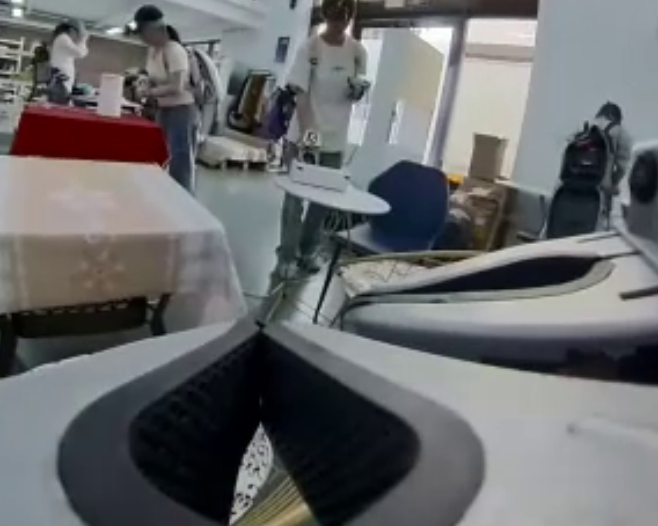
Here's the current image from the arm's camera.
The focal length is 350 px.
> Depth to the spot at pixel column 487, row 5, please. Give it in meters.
3.07 meters
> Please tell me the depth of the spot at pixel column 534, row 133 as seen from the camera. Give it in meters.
3.01 meters
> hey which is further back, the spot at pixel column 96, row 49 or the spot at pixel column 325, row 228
the spot at pixel column 96, row 49
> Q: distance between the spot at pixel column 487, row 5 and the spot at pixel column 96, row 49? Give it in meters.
5.21 meters
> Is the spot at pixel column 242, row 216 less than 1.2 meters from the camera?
no
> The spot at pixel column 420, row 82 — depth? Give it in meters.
3.37 meters
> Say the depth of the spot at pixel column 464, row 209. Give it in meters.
3.08 meters
